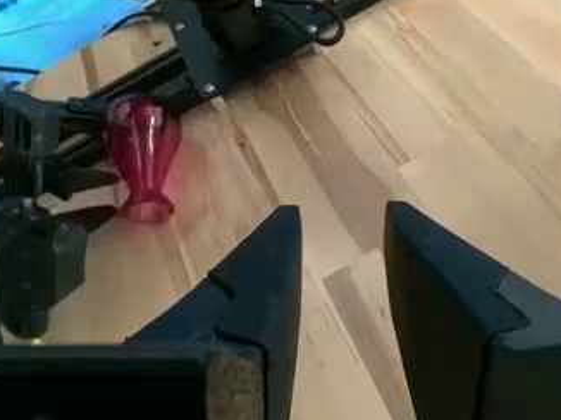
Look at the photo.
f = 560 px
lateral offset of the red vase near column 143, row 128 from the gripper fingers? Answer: 5.2 inches to the left to line up with the red vase near column 143, row 128.
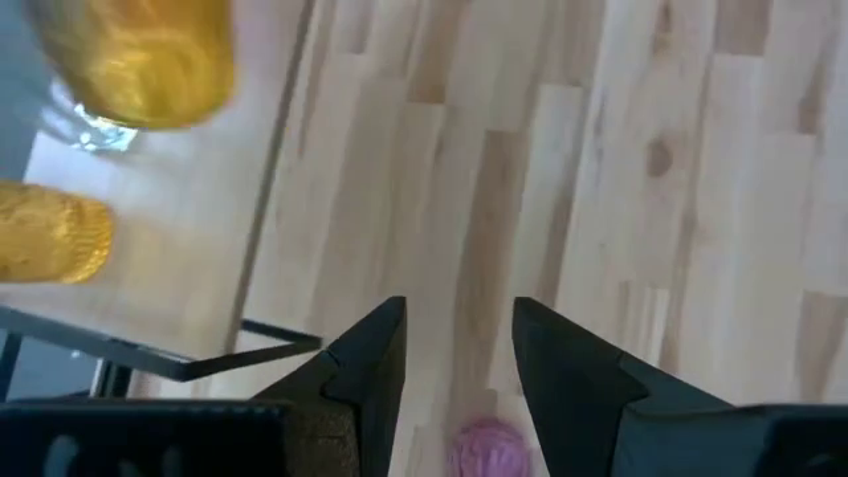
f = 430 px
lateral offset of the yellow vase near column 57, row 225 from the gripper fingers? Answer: 9.4 inches to the left to line up with the yellow vase near column 57, row 225.
